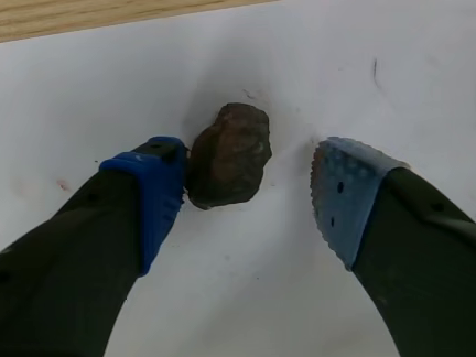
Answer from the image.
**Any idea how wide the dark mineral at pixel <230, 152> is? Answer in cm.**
1.9

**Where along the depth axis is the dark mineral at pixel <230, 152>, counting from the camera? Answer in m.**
0.105

